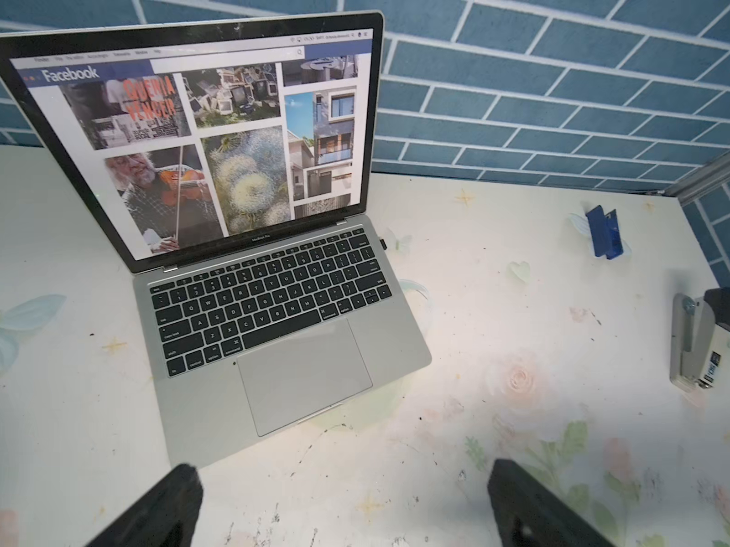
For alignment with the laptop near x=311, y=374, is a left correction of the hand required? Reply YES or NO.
YES
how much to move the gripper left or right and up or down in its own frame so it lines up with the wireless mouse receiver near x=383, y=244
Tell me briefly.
Go 53 mm to the right and 51 mm down.
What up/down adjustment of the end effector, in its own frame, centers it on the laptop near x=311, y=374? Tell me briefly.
It's 152 mm down in the gripper's frame.
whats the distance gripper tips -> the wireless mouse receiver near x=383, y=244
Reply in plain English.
Distance from the fingertips to the wireless mouse receiver near x=383, y=244: 361 mm.
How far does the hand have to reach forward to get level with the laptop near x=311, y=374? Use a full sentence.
Counting only the direction the gripper points, the laptop near x=311, y=374 is ahead of the jaw tips by 216 mm.
